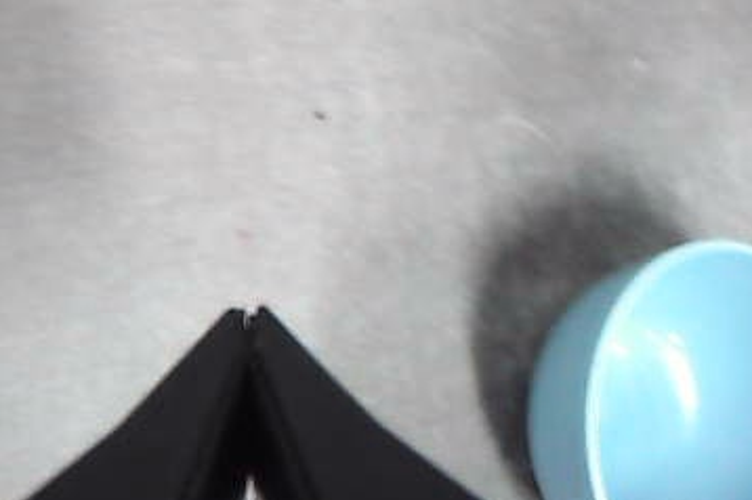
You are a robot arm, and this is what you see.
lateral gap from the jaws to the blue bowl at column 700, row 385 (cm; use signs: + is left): -16.7
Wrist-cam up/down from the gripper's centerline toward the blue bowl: down
